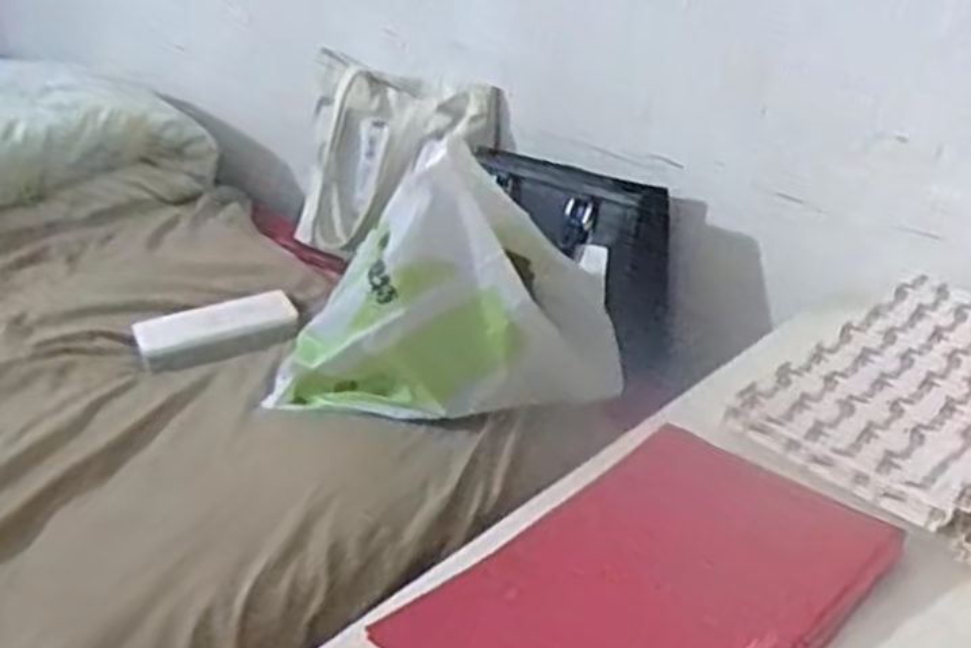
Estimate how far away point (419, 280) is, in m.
0.861
